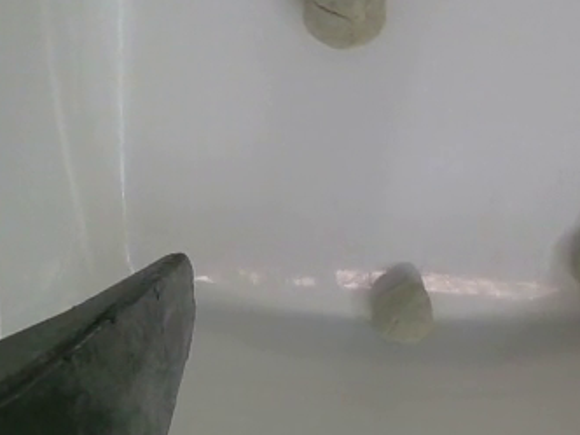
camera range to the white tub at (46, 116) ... 24.7 cm
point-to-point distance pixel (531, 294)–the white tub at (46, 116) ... 23.2 cm
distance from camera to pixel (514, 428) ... 31.6 cm
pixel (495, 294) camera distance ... 32.9 cm
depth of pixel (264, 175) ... 30.4 cm
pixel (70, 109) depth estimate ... 26.8 cm
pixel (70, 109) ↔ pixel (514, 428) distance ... 24.0 cm
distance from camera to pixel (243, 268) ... 32.2 cm
